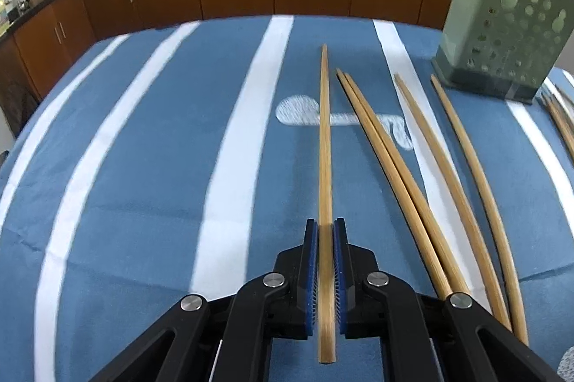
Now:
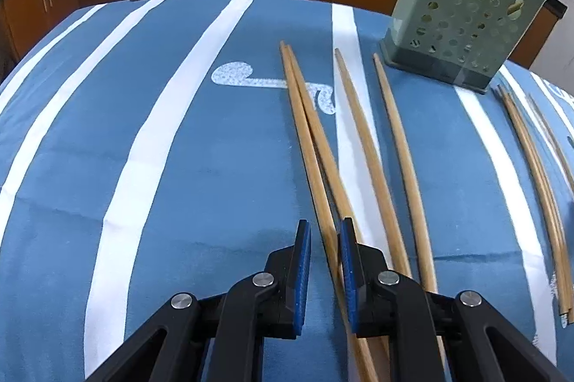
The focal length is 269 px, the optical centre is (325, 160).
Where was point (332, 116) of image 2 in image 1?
[411, 151]
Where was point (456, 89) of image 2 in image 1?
[507, 103]
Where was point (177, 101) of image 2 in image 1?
[245, 146]
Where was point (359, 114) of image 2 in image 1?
[436, 146]
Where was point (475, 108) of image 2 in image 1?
[526, 120]
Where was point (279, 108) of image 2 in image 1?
[358, 147]
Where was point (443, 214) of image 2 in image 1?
[520, 237]
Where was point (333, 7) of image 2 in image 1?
[375, 24]
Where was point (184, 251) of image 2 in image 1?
hidden
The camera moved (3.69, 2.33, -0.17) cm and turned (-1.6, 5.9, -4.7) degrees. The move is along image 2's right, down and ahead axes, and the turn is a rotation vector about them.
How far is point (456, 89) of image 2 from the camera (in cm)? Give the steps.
Match in image 1: (507, 103)
Lens distortion: too large to triangulate
Depth by eye: about 25.4 cm
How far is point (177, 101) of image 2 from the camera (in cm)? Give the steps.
Match in image 1: (245, 146)
Lens distortion: too large to triangulate
Depth by eye: about 16.8 cm
